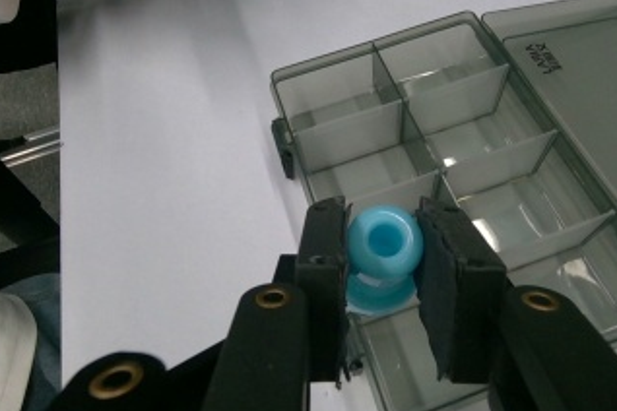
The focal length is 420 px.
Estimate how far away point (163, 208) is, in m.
0.263
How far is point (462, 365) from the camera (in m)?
0.077
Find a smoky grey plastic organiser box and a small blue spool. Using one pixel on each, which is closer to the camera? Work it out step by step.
Smoky grey plastic organiser box: pixel (550, 115), depth ~ 22.0 cm
Small blue spool: pixel (383, 231), depth ~ 10.0 cm
Comparison: 10.0 < 22.0
Answer: small blue spool
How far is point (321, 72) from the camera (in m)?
0.257
